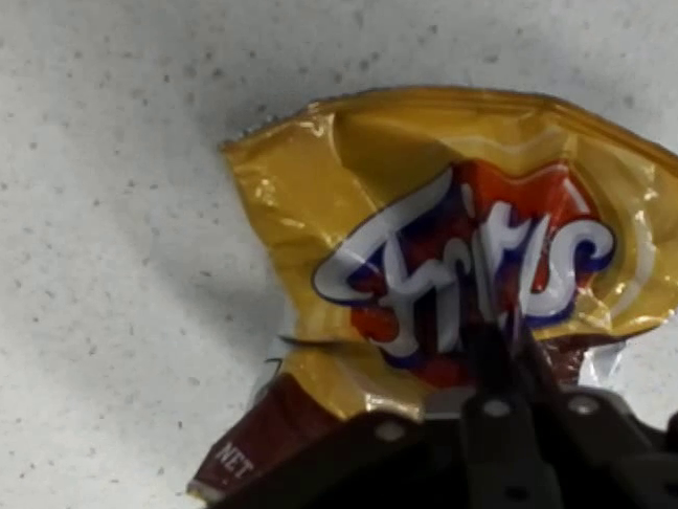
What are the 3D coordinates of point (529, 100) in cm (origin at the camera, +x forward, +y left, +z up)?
(16.5, -4.1, 3.3)

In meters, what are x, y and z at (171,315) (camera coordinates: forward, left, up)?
(0.230, 0.050, -0.018)

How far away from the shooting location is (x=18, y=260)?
9.04 inches

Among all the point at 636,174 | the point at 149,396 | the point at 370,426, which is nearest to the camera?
the point at 370,426

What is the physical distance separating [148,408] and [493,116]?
14.8 centimetres

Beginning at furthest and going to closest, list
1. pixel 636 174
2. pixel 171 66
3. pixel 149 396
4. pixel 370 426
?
pixel 149 396
pixel 171 66
pixel 636 174
pixel 370 426

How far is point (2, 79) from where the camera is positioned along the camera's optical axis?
0.680ft

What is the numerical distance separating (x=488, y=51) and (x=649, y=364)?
0.099m

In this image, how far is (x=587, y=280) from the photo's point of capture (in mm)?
166

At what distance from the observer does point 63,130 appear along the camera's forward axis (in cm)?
21.1

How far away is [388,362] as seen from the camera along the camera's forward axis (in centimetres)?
17.4

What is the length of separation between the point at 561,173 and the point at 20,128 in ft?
0.469

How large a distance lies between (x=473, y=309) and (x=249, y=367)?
0.301 feet

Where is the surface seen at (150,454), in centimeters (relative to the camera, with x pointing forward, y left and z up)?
(25.4, 6.3, -6.7)

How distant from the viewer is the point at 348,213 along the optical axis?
0.171 metres

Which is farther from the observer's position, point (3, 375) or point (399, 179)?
point (3, 375)

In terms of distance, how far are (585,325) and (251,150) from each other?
0.274ft

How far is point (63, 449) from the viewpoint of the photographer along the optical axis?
0.258m

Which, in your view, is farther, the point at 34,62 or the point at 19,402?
the point at 19,402

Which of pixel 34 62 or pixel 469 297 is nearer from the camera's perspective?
pixel 469 297

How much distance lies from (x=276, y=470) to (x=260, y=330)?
0.119 meters

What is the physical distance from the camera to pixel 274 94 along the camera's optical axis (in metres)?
0.198

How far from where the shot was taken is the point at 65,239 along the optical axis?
0.736 feet
